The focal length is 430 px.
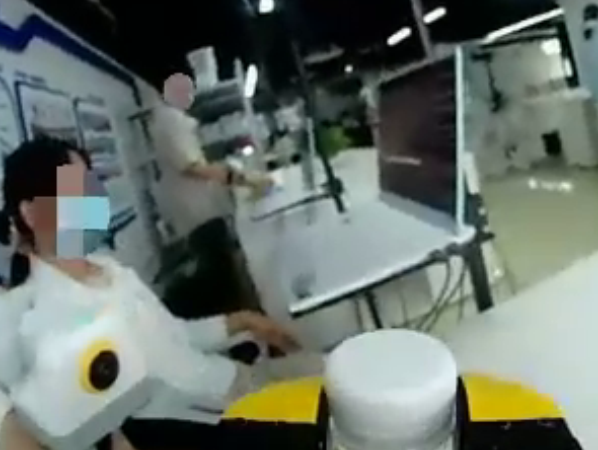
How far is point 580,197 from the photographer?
2.981 metres

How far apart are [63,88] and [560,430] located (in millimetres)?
3801

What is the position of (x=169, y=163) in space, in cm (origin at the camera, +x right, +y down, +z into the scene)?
(-77.5, -34.6, 243.6)

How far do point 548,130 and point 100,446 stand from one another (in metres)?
5.061

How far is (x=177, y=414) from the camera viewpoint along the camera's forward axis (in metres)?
0.229

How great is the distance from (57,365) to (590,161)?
4698mm

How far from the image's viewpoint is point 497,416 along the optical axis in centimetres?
7.8

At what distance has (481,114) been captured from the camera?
15.096 ft

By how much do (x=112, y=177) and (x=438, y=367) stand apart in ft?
14.207

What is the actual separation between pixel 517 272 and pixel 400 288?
0.738 meters

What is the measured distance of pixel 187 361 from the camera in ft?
2.762

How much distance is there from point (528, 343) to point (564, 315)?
0.080 m

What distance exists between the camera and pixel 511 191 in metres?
3.807

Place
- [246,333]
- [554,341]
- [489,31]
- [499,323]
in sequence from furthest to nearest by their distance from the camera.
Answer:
[489,31], [246,333], [499,323], [554,341]

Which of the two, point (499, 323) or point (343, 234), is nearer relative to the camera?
point (499, 323)

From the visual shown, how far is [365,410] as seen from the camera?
0.092 metres

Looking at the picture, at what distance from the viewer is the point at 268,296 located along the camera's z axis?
1.931m

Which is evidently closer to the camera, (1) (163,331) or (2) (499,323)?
(2) (499,323)

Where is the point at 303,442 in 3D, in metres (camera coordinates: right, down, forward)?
(-0.001, 0.043, 0.076)

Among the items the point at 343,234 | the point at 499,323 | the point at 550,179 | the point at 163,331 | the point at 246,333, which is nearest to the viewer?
the point at 499,323

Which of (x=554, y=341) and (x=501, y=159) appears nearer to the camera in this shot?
(x=554, y=341)

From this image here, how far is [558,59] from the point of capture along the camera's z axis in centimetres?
406.6

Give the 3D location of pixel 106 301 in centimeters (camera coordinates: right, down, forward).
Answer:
(-38.2, 15.2, 77.3)
